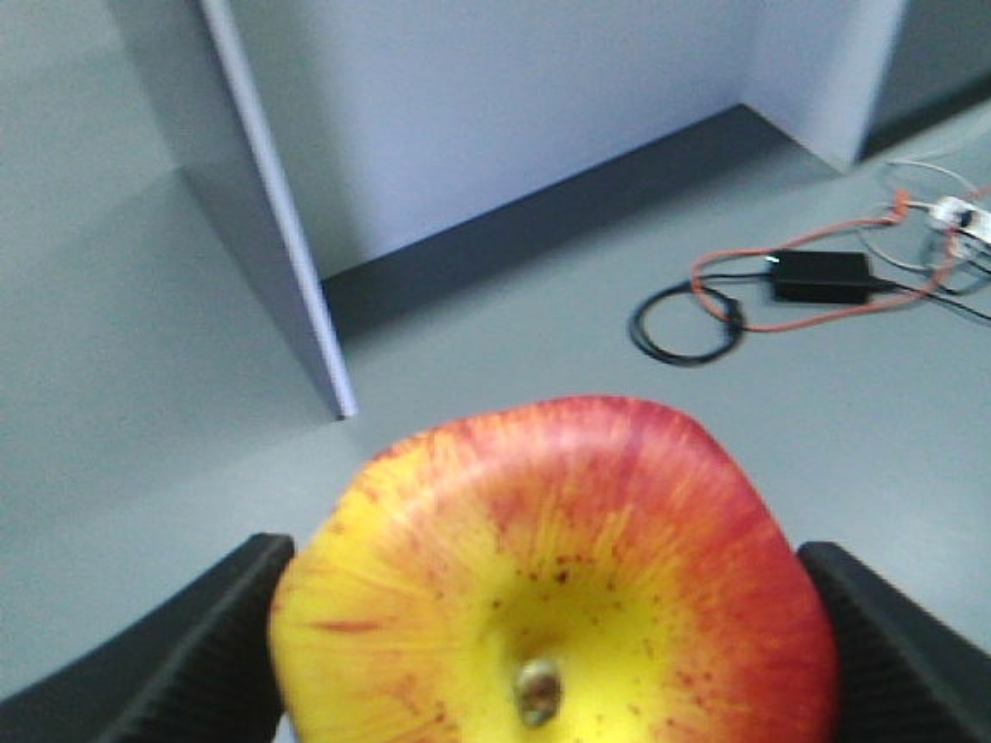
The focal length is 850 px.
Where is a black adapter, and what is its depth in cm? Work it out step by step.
Location: (817, 276)
Edge pixels: (768, 276), (879, 279)
Apparent span = √((879 - 768)² + (279 - 276)²) = 111 px
True span ≈ 19.6 cm
Depth = focal length × true span / apparent span = 850 × 19.6 / 111 = 150.1 cm
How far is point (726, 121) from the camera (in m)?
1.89
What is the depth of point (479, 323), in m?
1.50
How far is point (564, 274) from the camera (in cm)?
158.0
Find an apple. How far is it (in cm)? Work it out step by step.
Location: (548, 619)
Edge pixels: (271, 611), (824, 611)
Apparent span = 824 - 271 = 553 px
True span ≈ 6.3 cm
Depth = focal length × true span / apparent span = 850 × 6.3 / 553 = 9.7 cm
